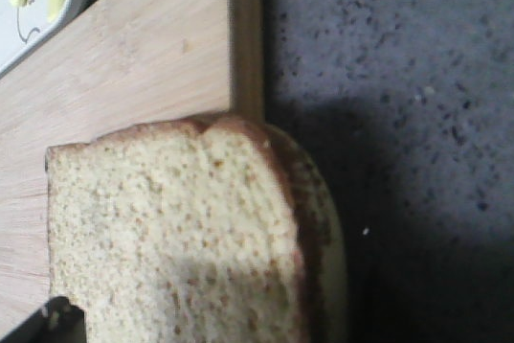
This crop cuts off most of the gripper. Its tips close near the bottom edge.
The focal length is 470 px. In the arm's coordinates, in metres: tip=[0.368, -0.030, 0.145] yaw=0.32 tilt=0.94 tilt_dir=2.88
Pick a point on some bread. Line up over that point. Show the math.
Bread: pixel (178, 245)
Going straight down, the gripper lands at: (235, 325)
Offset right in the image ≈ -0.022 m
Offset up in the image ≈ 0.020 m
Image right, in the arm's axes = (cos(yaw), sin(yaw)) = (cos(0.32), sin(0.32)) = (0.949, 0.315)
Image up, in the arm's axes = (-sin(yaw), cos(yaw)) = (-0.315, 0.949)
Move = offset right · image right + offset up · image up = -0.022 · (0.949, 0.315) + 0.020 · (-0.315, 0.949) = (-0.027, 0.012) m
Target = tip + move = (0.368, -0.030) + (-0.027, 0.012) = (0.341, -0.018) m
Length of the move = √((-0.027)² + 0.012²) = 0.030 m
Lined up before the move (within 0.02 m)? 0.030 ≥ 0.02, so no
